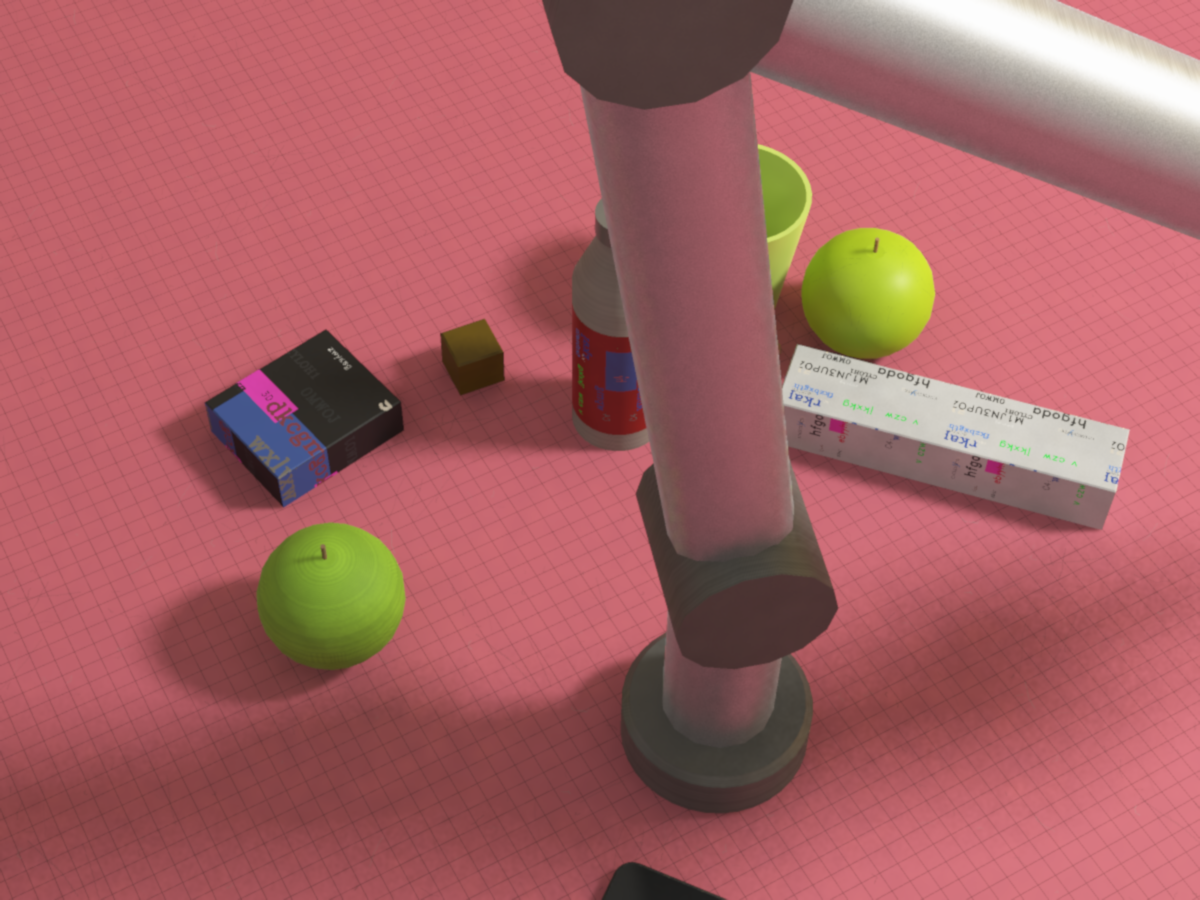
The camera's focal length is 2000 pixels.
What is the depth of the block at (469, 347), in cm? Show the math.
Real size ≈ 3.7 cm
Edge pixels: (462, 326), (483, 387)
Apparent size = sqrt((483 - 462)^2 + (387 - 326)^2) = 65 px
Depth = focal length * real size / apparent size = 2000 * 3.7 / 65 = 113.8 cm
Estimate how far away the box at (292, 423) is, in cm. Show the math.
Real size ≈ 8.9 cm
Edge pixels: (238, 458), (371, 373)
Apparent size = sqrt((371 - 238)^2 + (458 - 373)^2) = 158 px
Depth = focal length * real size / apparent size = 2000 * 8.9 / 158 = 112.7 cm
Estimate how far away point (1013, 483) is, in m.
1.10
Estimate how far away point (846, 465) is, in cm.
113.7
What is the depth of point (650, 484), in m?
0.90
